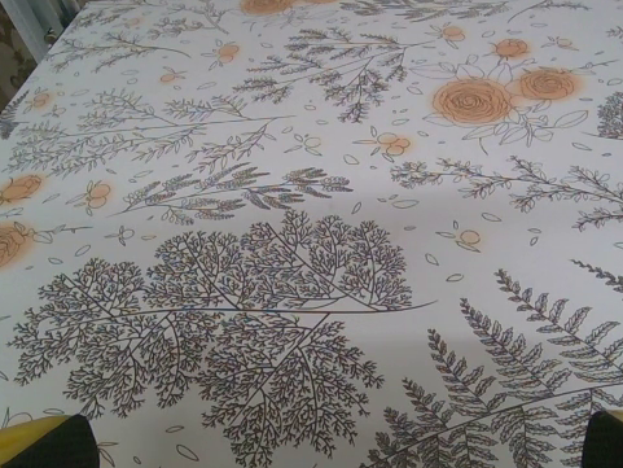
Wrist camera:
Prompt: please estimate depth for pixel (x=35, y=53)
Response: about 44.2 centimeters

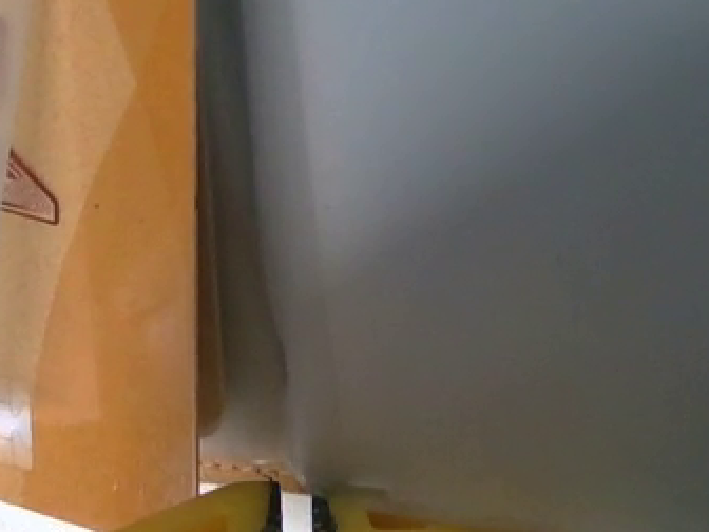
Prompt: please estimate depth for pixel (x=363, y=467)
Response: about 10.0 centimeters

